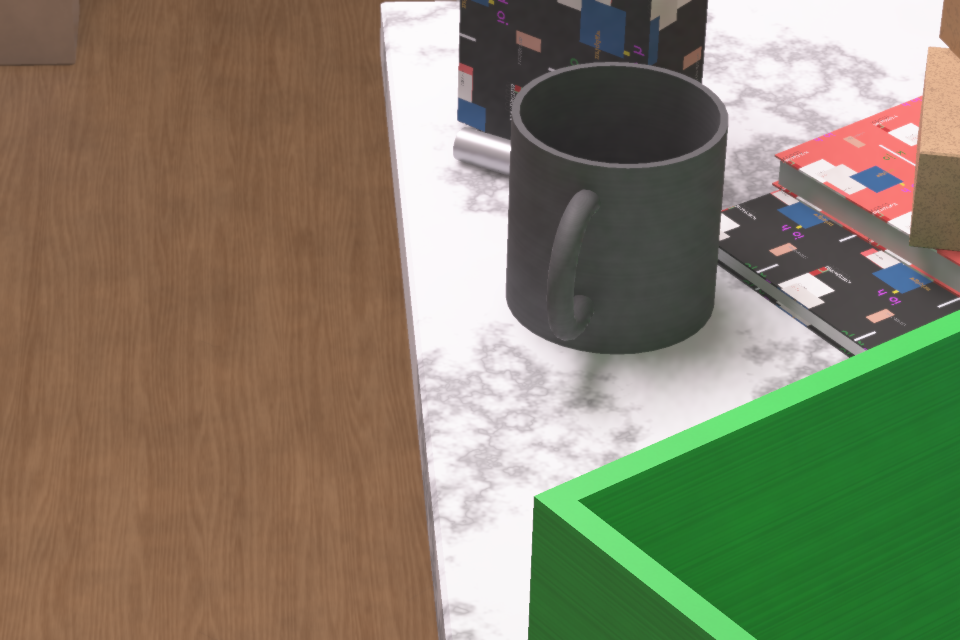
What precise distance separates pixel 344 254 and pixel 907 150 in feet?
4.817

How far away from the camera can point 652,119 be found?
46.64 inches

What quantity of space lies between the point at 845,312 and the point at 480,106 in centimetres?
20.6

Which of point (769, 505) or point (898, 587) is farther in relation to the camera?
point (898, 587)

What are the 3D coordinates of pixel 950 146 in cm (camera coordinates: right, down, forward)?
(18.0, -6.6, 116.0)

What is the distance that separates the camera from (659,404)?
3.696 ft

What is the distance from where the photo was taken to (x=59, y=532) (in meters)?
2.333

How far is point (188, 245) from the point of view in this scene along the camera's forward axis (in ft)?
8.818

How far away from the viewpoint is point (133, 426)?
2.453 metres

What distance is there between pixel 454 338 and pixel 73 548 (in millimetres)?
1206

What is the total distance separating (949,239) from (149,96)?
181.8 cm

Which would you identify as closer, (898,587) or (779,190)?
(898,587)

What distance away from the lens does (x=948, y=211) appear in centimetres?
116.8

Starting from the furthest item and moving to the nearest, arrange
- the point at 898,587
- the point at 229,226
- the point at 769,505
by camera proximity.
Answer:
the point at 229,226 → the point at 898,587 → the point at 769,505

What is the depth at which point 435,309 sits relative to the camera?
117.7 centimetres

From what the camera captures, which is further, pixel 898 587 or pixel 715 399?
pixel 715 399

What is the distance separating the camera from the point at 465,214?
4.061 feet

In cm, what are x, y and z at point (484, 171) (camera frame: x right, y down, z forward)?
(0.2, -6.2, 126.7)

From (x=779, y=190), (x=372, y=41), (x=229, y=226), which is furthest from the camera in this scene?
(x=372, y=41)

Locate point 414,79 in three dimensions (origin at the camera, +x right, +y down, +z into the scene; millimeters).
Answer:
(-29, -106, 1333)

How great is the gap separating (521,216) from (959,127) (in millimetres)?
175

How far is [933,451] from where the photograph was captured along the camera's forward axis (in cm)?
78.7

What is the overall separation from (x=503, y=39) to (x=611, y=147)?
9.4 centimetres
